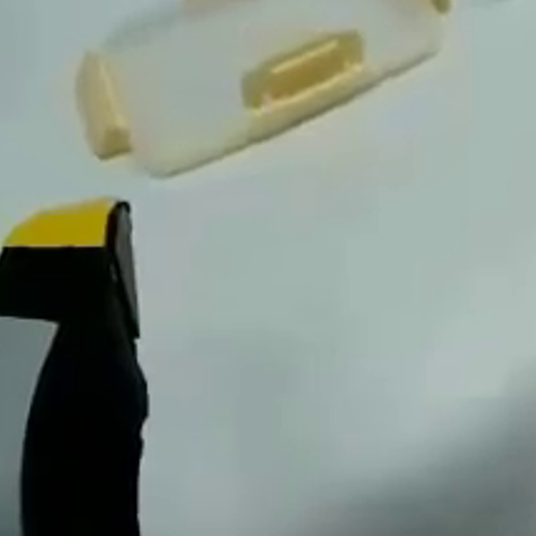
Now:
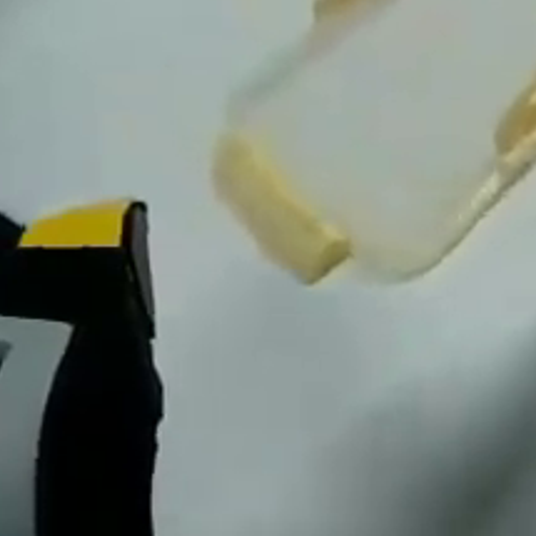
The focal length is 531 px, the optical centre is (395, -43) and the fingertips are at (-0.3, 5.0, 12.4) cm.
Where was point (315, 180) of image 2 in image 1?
[133, 97]
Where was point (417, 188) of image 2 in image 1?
[197, 120]
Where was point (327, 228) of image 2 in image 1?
[118, 119]
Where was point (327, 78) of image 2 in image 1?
[179, 36]
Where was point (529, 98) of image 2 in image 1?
[271, 69]
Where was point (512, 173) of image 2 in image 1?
[266, 129]
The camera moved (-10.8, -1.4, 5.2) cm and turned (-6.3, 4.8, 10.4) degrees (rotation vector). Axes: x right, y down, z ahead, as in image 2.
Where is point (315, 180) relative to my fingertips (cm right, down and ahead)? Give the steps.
Same point in image 1: (133, 97)
Lens distortion: too large to triangulate
Depth by eye ≈ 18.5 cm
Right of the camera ≈ -3.0 cm
Down from the camera ≈ 8.4 cm
Offset = (right, down, depth) - fingertips = (-3.0, 8.4, 18.5) - (-0.3, 5.0, 12.4) = (-2.7, 3.4, 6.1) cm
If I closed now, would that point be between the fingertips? no
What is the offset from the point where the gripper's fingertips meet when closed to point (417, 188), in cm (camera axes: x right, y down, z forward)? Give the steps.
Same point in image 1: (197, 120)
Lens distortion: too large to triangulate
Depth by eye ≈ 18.0 cm
Right of the camera ≈ 0.8 cm
Down from the camera ≈ 8.4 cm
Offset = (right, down, depth) - fingertips = (0.8, 8.4, 18.0) - (-0.3, 5.0, 12.4) = (1.1, 3.4, 5.6) cm
If I closed now, would that point be between the fingertips? no
